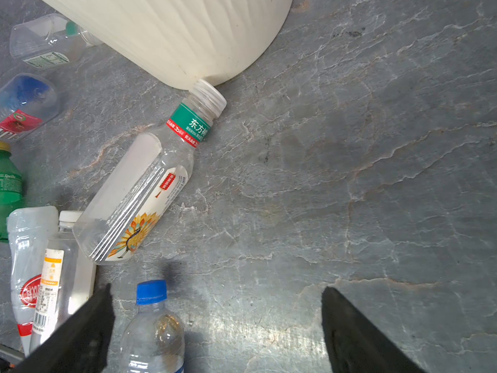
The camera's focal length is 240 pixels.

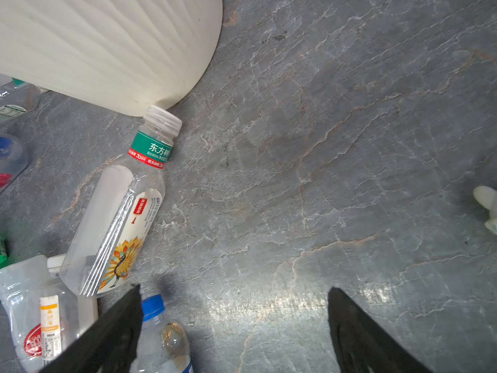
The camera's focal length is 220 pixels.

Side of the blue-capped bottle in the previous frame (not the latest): left.
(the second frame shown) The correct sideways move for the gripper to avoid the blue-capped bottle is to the right.
